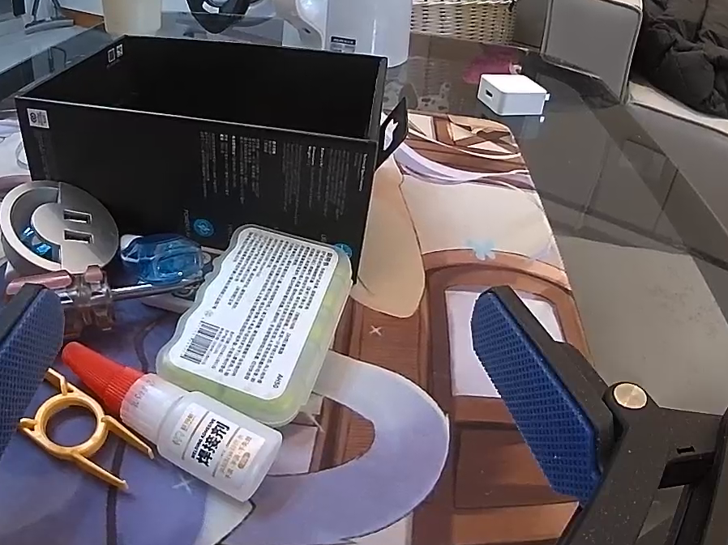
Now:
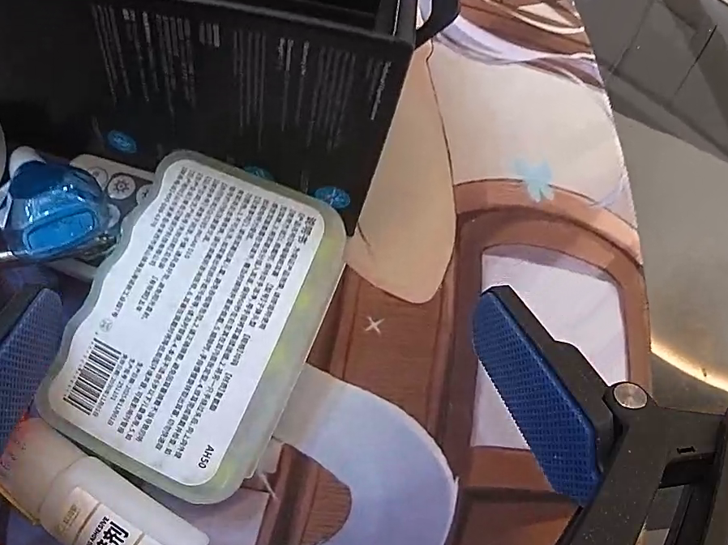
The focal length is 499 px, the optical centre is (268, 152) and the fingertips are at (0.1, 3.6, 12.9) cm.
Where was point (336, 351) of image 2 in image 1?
[352, 344]
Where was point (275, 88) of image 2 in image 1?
[306, 177]
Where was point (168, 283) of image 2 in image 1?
[247, 289]
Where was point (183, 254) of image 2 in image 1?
[255, 274]
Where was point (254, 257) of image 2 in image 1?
[298, 273]
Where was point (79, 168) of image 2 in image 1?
[176, 240]
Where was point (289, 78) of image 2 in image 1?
[314, 170]
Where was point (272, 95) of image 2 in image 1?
[304, 181]
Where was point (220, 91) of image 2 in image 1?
[273, 183]
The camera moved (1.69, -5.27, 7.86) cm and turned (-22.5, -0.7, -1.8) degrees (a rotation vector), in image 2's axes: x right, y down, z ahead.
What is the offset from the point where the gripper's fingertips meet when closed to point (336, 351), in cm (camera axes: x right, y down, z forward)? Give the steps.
In image 1: (352, 344)
Lens distortion: small
Without the rotation = (352, 344) rotated by (22.5, 0.7, 1.8) degrees = (350, 142)
Disparity in y = 142 - 351 = -209 px
Pixels from centre = 142 - 152 = -10 px
Depth = (focal length · move down - pixels from centre · move ahead) / disparity = (499 · (-5.27) - (-10) · 7.86) / (-209) = (-2629.73 - (-78.6)) / (-209) = -2551.13 / (-209) = 12.2 cm
Right of the camera ≈ 1.8 cm
Down from the camera ≈ 5.2 cm
Offset = (right, down, depth) - fingertips = (1.8, 5.2, 12.2) - (0.1, 3.6, 12.9) = (1.7, 1.6, -0.7) cm
Between the fingers? maybe
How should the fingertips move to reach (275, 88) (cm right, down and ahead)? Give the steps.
In image 1: (306, 177)
Lens distortion: small
Without the rotation = (306, 177) rotated by (22.5, 0.7, 1.8) degrees = (317, -25)
Disparity in y = -25 - 88 = -113 px
Pixels from centre = -25 - 152 = -177 px
Depth = (focal length · move down - pixels from centre · move ahead) / disparity = (499 · (-5.27) - (-177) · 7.86) / (-113) = (-2629.73 - (-1391.22)) / (-113) = -1238.51 / (-113) = 11.0 cm
Right of the camera = (x - centre x) · depth / focal length = (275 - 268) · 11.0 / 499 = 0.2 cm
Down from the camera = (y - centre y) · depth / focal length = (88 - 152) · 11.0 / 499 = -1.4 cm
Offset = (right, down, depth) - fingertips = (0.2, -1.4, 11.0) - (0.1, 3.6, 12.9) = (0.1, -5.0, -1.9) cm
Between the fingers? no
